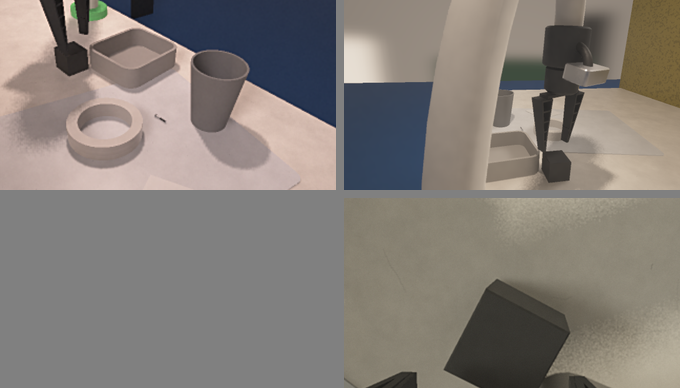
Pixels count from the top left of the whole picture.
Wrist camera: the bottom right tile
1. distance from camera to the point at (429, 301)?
Close to 8.1 in.
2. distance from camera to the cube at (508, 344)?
Close to 6.4 in.
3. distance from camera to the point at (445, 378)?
Close to 8.3 in.
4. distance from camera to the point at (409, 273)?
Close to 8.0 in.
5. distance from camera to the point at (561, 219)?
Close to 7.6 in.
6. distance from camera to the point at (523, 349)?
Close to 6.4 in.
